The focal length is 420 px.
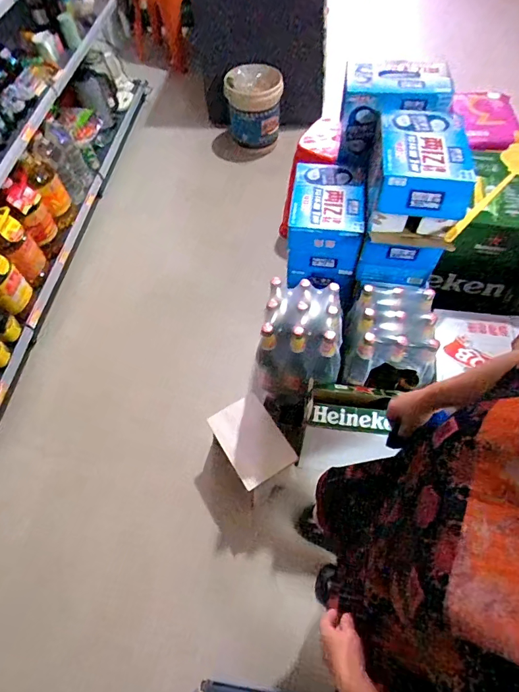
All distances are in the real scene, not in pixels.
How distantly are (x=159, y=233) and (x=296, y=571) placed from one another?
160.7 centimetres

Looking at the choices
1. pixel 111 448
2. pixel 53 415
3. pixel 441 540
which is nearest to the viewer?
pixel 441 540

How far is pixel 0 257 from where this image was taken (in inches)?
56.38

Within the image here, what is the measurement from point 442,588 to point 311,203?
1.060 metres

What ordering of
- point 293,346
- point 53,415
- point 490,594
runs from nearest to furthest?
point 490,594, point 293,346, point 53,415

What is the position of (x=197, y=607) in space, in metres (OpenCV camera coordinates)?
(-0.177, 0.752, 1.203)

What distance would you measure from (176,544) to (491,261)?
122.3cm

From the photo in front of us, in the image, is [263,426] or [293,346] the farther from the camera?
[263,426]

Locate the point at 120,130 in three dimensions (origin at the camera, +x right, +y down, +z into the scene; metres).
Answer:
(-0.798, -1.238, 2.411)

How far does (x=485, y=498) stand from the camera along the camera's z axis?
0.258m

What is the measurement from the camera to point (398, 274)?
46.35 inches

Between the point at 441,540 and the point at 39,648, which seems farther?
the point at 39,648

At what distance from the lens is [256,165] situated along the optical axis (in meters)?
2.361

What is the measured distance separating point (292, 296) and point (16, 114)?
1.383 meters

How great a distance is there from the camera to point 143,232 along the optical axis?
6.739ft

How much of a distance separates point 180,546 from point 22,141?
1.600 metres

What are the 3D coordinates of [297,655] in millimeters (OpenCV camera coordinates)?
(102, 832, 1127)

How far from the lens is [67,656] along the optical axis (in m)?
1.090

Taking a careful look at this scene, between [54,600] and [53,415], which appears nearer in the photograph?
[54,600]

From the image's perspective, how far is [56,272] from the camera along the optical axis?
72.50 inches

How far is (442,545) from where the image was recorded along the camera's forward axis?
262 mm

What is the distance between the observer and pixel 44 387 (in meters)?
1.647

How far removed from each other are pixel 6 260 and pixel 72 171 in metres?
0.703
